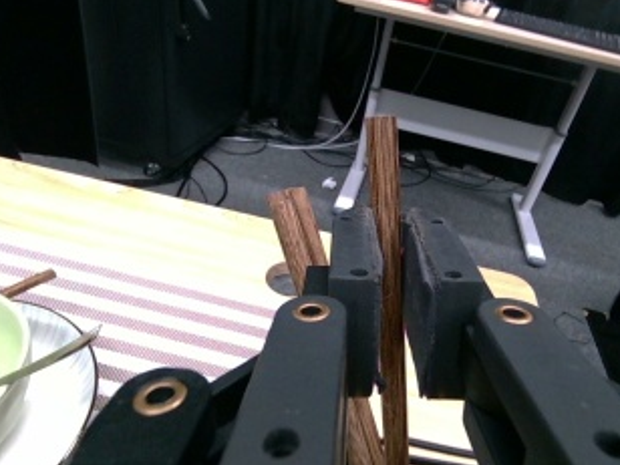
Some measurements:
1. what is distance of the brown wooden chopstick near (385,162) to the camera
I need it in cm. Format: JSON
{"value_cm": 10}
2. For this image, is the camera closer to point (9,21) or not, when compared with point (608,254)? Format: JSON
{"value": true}
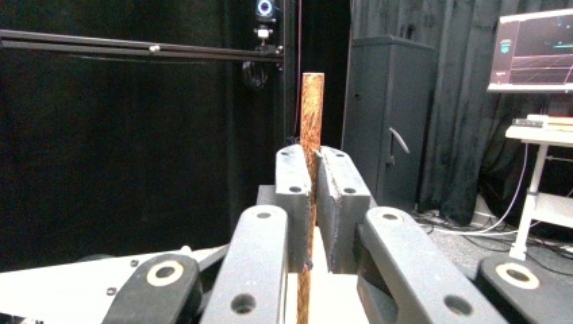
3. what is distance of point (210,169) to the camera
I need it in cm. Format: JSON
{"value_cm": 125}
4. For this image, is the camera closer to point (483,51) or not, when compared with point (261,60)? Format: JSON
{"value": false}
